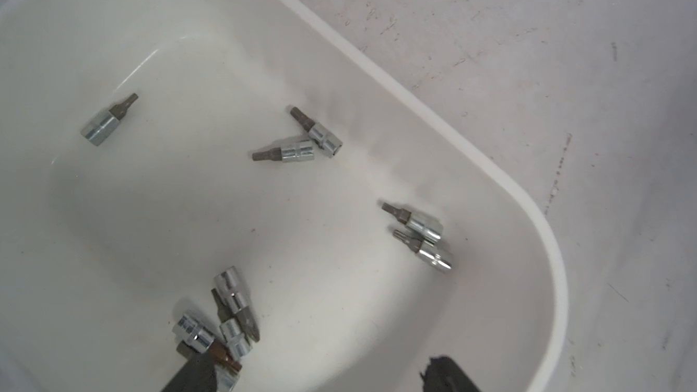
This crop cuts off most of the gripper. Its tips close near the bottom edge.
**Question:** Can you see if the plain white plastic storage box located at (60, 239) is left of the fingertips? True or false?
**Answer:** true

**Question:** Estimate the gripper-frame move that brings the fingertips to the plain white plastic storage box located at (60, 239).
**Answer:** 13.8 centimeters to the left, 2.2 centimeters down, 8.8 centimeters forward

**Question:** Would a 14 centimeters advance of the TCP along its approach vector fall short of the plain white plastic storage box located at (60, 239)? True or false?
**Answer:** false

